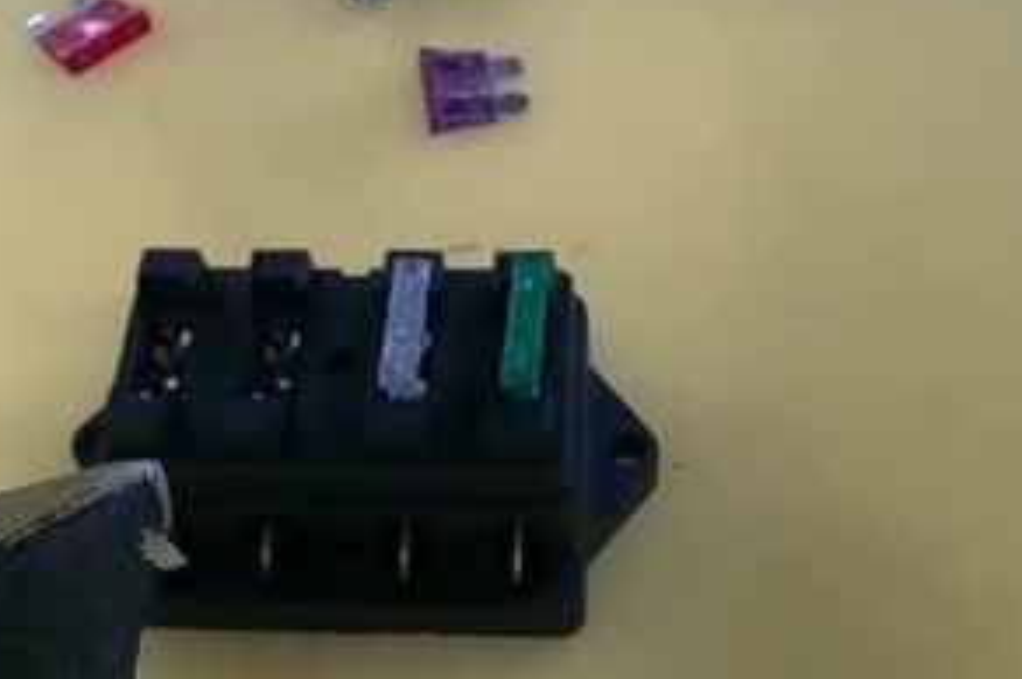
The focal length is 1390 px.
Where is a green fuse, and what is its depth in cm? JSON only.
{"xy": [530, 271], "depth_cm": 17.3}
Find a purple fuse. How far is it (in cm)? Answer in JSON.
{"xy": [460, 78], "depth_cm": 24.1}
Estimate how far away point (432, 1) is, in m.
0.255
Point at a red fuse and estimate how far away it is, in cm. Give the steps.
Pixel: (103, 26)
Opposite edges: (45, 53), (130, 4)
Apparent span = √((130 − 45)² + (53 − 4)²) = 98 px
Real span ≈ 1.8 cm
Distance from the camera = focal length × real span ÷ apparent span = 1390 × 1.8 ÷ 98 = 25.5 cm
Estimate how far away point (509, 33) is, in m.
0.249
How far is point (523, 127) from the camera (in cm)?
23.4
